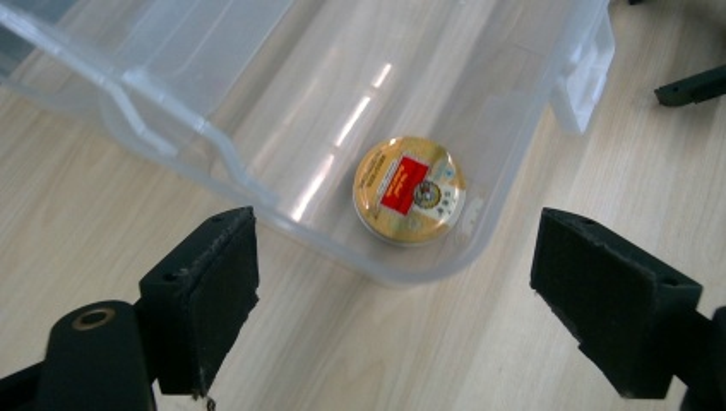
> Teleop here, how wide is the small round tin so I can set the jaws?
A) 1 inch
B) 3 inches
B
